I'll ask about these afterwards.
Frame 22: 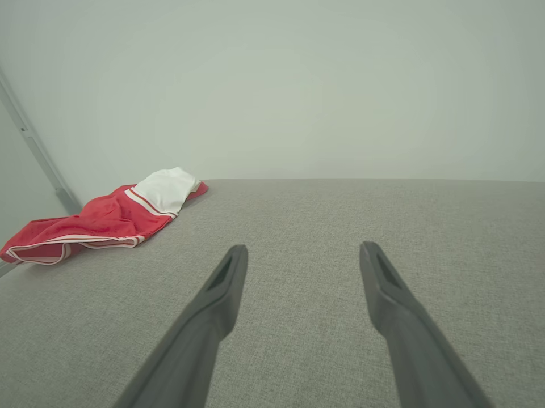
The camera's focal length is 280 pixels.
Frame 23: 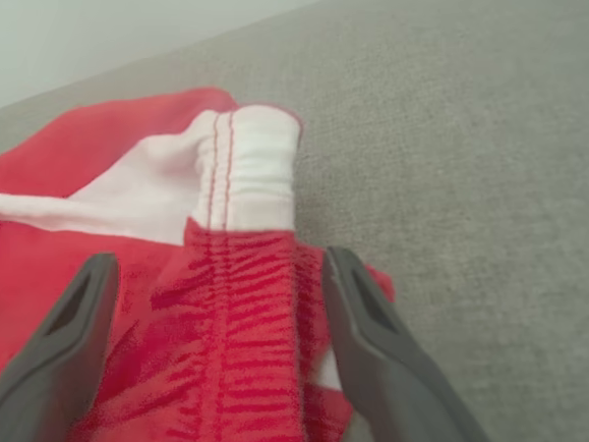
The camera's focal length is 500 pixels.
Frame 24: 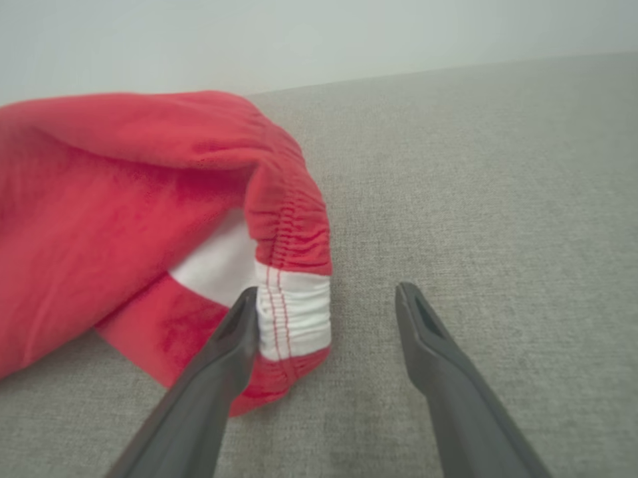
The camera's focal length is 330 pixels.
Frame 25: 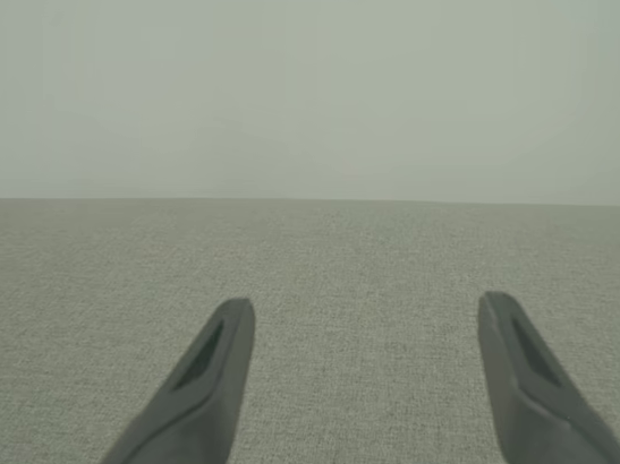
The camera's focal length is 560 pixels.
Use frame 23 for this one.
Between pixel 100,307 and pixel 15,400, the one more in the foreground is pixel 15,400.
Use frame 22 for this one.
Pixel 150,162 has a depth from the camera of 40 inches.
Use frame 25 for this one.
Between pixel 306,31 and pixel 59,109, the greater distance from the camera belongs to pixel 59,109.
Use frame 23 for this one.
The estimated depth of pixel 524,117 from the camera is 6 inches.
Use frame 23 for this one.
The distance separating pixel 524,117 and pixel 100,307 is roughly 5 inches.
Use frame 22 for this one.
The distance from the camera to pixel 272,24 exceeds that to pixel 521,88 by 7 inches.
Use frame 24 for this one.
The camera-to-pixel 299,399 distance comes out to 4 inches.
